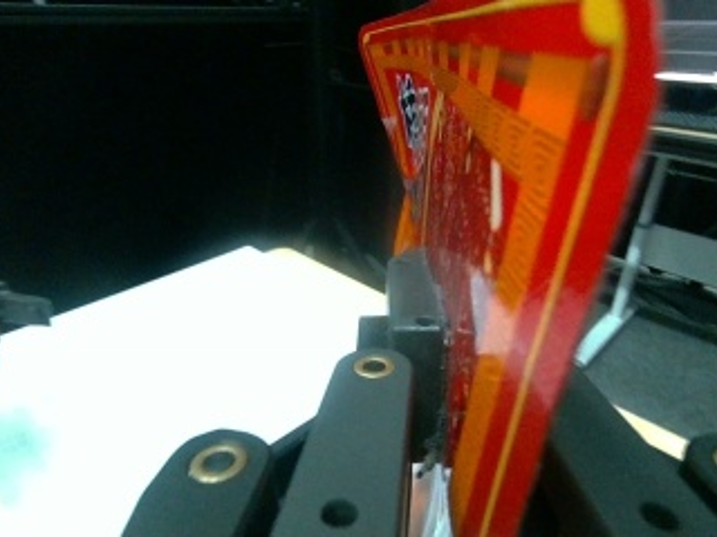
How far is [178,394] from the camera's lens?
21.36 inches

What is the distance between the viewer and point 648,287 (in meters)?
1.895

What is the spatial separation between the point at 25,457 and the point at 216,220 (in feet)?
3.493

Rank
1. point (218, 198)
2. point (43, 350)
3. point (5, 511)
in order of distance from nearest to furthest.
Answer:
1. point (5, 511)
2. point (43, 350)
3. point (218, 198)

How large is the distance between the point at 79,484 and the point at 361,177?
1.477 m

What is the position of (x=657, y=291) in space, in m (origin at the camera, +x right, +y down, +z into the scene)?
(1.210, 0.095, 1.908)

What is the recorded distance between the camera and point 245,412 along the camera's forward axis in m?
0.517

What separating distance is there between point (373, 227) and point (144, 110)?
0.900 m

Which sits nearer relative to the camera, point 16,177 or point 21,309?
point 21,309

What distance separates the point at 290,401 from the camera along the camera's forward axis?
1.746 ft

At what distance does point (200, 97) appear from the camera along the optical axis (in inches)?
51.88

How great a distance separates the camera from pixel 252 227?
159.7 cm

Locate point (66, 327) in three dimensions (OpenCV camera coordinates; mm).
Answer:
(-382, 78, 652)

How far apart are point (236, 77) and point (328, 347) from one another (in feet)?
3.425

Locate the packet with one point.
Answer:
(516, 224)

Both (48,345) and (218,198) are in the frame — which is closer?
(48,345)

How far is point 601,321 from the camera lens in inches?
66.05

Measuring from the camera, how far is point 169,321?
0.666 m
